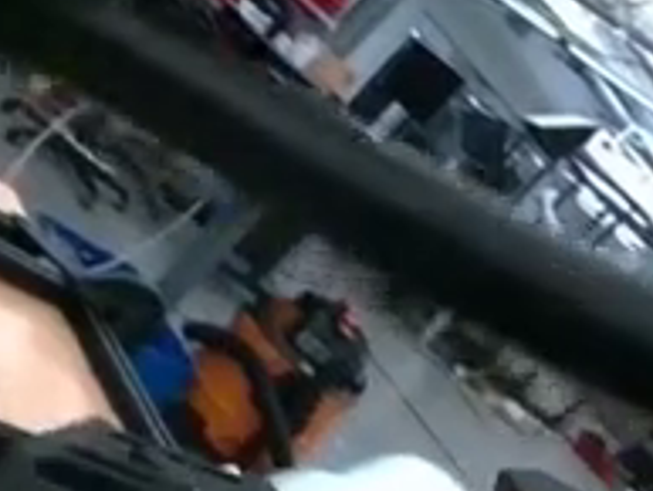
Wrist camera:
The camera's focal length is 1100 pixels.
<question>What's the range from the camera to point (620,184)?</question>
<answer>490.1cm</answer>
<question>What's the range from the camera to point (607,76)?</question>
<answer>502.6cm</answer>
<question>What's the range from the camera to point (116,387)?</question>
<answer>75.8cm</answer>
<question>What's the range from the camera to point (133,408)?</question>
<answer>74.4cm</answer>
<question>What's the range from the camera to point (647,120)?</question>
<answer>492.5cm</answer>
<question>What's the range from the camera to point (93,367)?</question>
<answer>77.0cm</answer>
